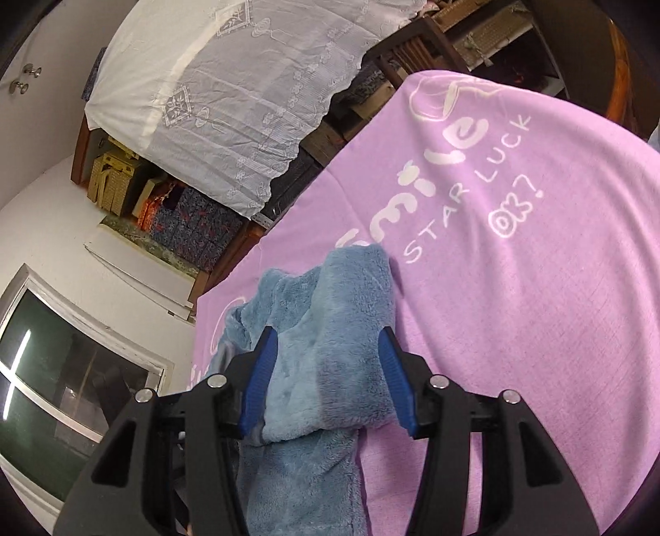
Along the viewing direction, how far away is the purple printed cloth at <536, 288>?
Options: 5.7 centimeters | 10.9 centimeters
10.9 centimeters
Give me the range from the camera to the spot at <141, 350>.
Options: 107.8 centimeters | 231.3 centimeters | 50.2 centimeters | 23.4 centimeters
107.8 centimeters
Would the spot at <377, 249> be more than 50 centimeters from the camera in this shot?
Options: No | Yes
No
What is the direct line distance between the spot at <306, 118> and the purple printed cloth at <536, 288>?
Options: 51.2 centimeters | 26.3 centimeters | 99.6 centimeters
99.6 centimeters
